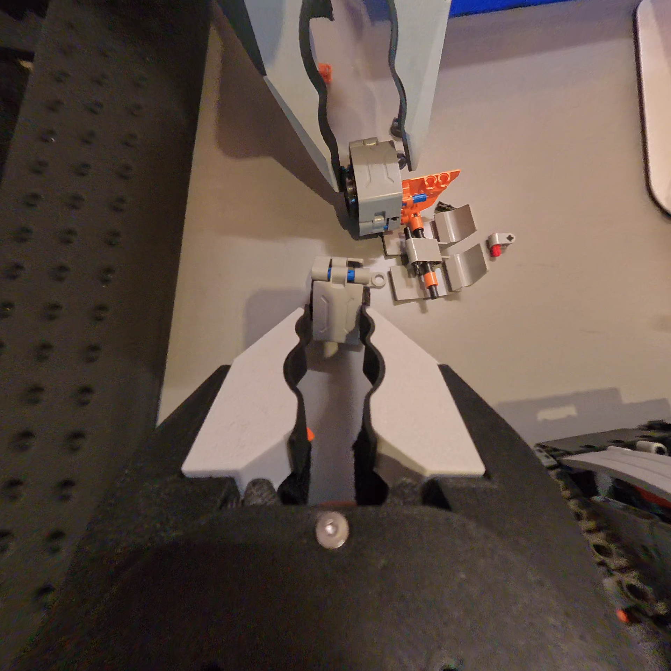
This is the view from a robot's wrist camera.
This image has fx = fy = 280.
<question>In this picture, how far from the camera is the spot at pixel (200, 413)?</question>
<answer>It's about 76 millimeters away.</answer>
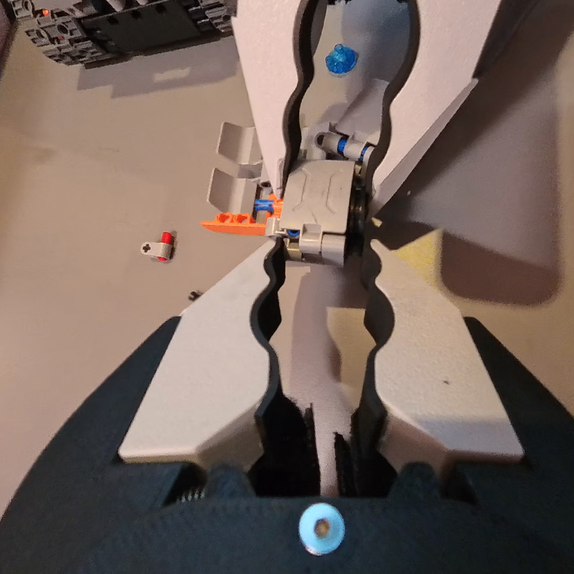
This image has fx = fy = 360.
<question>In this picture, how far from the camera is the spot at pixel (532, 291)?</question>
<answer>It's about 141 millimeters away.</answer>
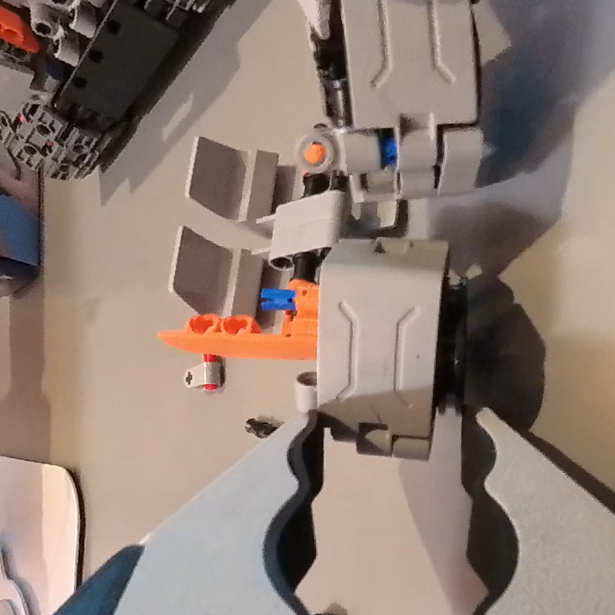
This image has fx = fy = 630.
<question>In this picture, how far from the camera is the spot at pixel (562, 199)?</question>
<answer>It's about 146 millimeters away.</answer>
